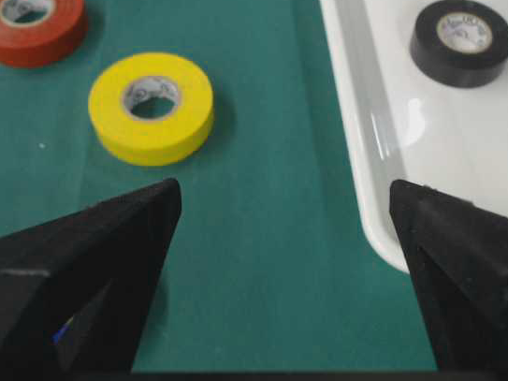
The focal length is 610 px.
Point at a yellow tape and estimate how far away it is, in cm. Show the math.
Pixel: (161, 141)
Opposite edges: (89, 109), (212, 109)
Apparent size = 212 − 89 = 123 px
Physical size ≈ 7.2 cm
Distance = focal length × physical size / apparent size = 610 × 7.2 / 123 = 35.7 cm
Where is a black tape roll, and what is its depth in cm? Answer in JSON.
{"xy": [462, 41], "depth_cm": 41.3}
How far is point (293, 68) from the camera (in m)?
0.41
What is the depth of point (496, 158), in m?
0.38
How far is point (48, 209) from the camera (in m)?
0.34
